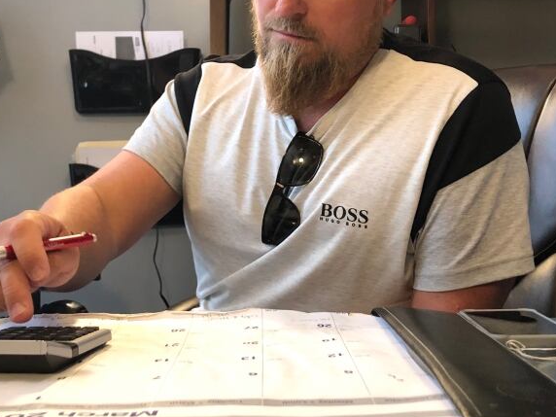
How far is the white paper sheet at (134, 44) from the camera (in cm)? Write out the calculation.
Opposite edges: (74, 45), (184, 45)
Physical size ≈ 29.9 cm
Size in pixels = 184 − 74 = 110 px
Focal length ≈ 710 px
Depth = focal length × physical size ÷ size in pixels = 710 × 29.9 ÷ 110 = 193.0 cm
